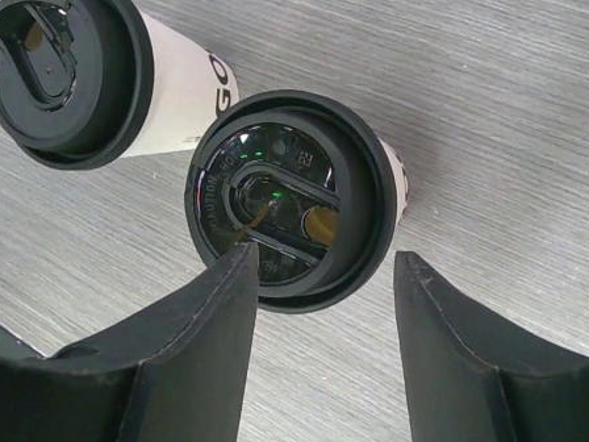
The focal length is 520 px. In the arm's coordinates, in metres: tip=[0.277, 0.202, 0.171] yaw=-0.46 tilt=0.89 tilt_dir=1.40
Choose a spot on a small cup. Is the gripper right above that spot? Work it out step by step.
Small cup: pixel (96, 84)
Where the gripper would land: (362, 246)
Error right in the picture: about -0.115 m
Error up in the picture: about 0.063 m
Picture right, in the arm's axes = (cos(yaw), sin(yaw)) = (cos(-0.46), sin(-0.46)) = (0.896, -0.444)
Picture up, in the arm's axes = (-sin(yaw), cos(yaw)) = (0.444, 0.896)
Move = error right * picture right + error up * picture up = -0.115 * (0.896, -0.444) + 0.063 * (0.444, 0.896) = (-0.075, 0.108) m
New position = tip + move = (0.277, 0.202) + (-0.075, 0.108) = (0.202, 0.310) m
Distance to move = sqrt((-0.075)^2 + 0.108^2) = 0.131 m
Lined up (within 0.02 m)? 0.131 >= 0.02, so no
